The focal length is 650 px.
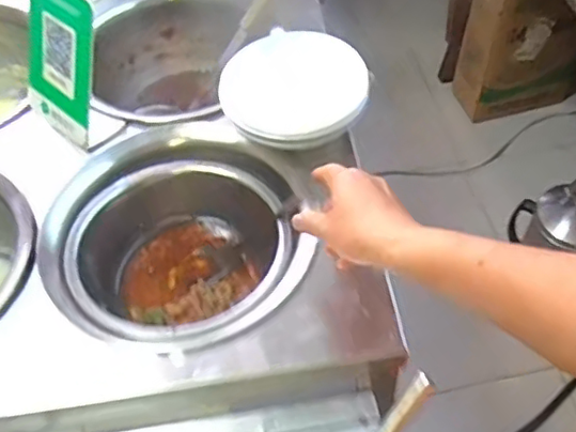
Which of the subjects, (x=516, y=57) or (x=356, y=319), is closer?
(x=356, y=319)

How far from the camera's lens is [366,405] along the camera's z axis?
0.58 meters

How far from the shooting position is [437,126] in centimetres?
179.1

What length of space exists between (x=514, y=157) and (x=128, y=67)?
112.8cm

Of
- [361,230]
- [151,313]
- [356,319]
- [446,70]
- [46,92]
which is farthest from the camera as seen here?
[446,70]

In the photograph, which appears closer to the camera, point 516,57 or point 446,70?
point 516,57

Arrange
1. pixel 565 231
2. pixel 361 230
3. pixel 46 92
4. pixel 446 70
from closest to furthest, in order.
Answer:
pixel 361 230 → pixel 46 92 → pixel 565 231 → pixel 446 70

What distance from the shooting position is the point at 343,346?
1.821 ft

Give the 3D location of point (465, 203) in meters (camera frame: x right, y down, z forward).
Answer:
(0.432, -0.030, 1.565)

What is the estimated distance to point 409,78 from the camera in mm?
1928

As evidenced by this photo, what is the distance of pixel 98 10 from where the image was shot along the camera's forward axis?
35.68 inches

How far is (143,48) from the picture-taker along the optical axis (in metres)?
0.94

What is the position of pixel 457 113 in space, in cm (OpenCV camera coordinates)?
(46.8, -28.1, 177.2)

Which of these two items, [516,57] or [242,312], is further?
[516,57]

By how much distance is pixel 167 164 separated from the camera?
65.9 centimetres

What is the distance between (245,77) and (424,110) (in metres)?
1.24

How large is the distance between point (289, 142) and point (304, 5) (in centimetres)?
26.9

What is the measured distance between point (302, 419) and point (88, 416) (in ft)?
0.62

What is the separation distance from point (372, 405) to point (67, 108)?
17.11 inches

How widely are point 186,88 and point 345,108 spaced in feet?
1.16

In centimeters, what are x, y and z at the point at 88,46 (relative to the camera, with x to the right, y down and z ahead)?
(-19.3, -16.4, 64.4)

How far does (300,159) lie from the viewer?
0.67m

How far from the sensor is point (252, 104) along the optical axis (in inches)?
26.34
